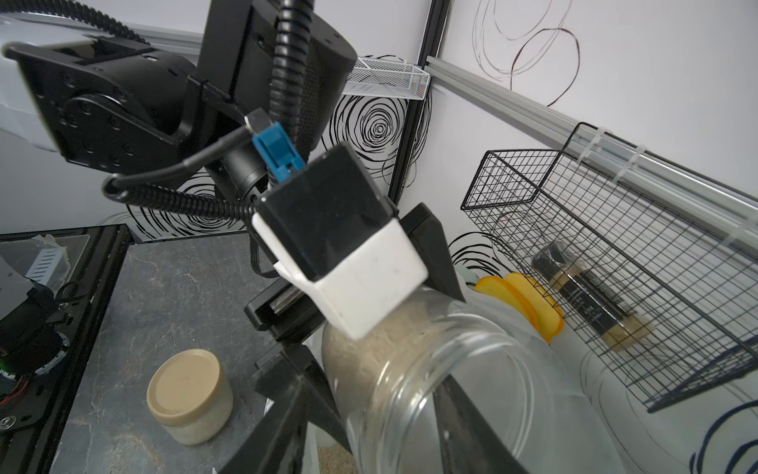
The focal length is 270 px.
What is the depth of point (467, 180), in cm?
62.3
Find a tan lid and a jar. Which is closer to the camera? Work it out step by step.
Tan lid: at (185, 384), depth ~ 33.7 cm
Jar: at (459, 349), depth ~ 8.7 cm
Depths: 8.7 < 33.7
Closer to the camera: jar
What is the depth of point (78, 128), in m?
0.142
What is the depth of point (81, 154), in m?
0.152
